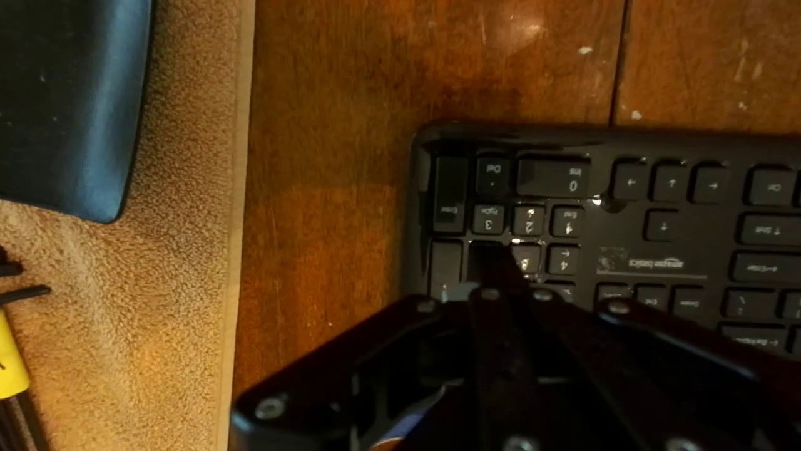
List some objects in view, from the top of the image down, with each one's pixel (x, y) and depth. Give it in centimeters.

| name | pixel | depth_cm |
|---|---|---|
| black plastic tray | [72, 72] | 19.4 |
| black keyboard | [703, 229] | 22.0 |
| tan towel | [131, 349] | 24.6 |
| yellow and black tool | [20, 430] | 25.9 |

